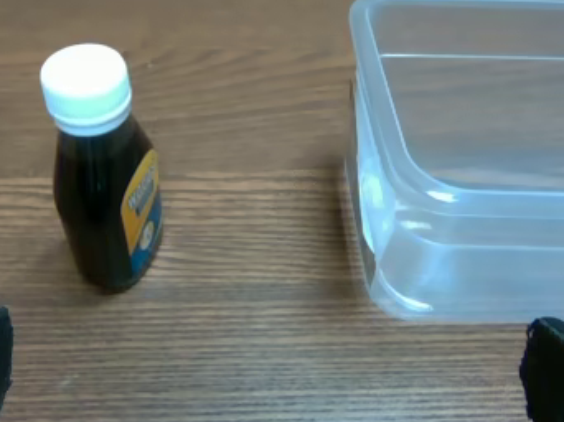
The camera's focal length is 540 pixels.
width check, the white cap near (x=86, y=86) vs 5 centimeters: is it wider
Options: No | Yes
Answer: No
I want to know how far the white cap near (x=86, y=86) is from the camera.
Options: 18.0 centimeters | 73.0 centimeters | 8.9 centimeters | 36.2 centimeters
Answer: 18.0 centimeters
